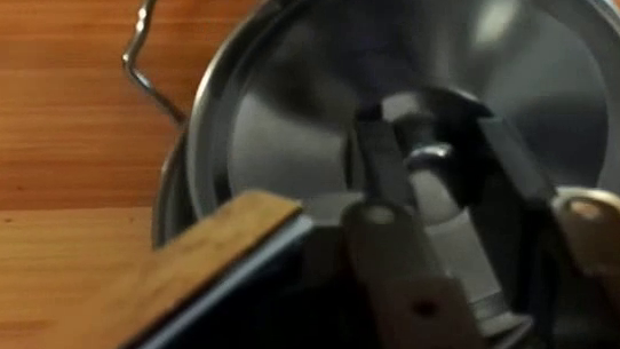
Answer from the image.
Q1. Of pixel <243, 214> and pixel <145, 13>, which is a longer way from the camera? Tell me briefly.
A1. Pixel <145, 13> is the more distant one.

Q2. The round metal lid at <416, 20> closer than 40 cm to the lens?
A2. yep

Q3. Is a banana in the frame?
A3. nope

